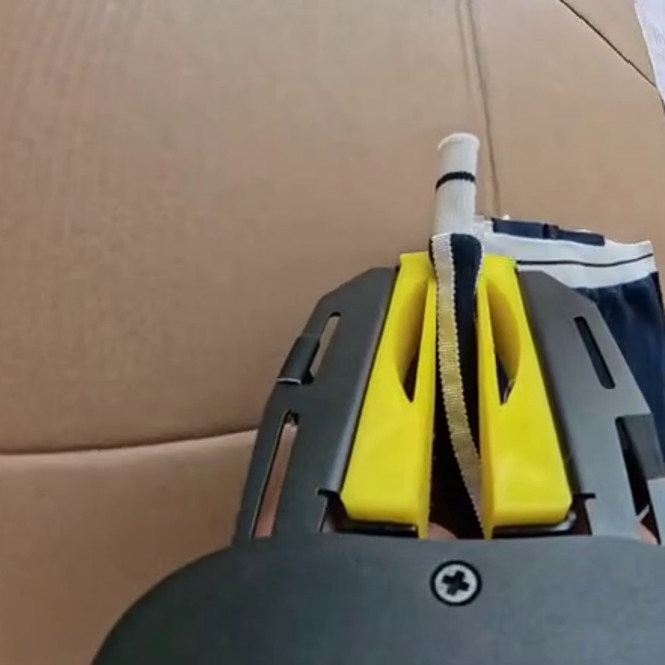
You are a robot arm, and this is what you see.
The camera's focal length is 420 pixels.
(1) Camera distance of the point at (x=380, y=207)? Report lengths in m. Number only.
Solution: 0.355
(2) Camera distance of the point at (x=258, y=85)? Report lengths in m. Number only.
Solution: 0.294
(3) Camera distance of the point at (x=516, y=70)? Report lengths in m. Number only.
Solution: 0.472
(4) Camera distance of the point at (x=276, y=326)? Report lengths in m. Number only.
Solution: 0.306
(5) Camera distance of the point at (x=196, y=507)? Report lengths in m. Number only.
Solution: 0.271
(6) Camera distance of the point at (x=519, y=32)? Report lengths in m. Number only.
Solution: 0.484
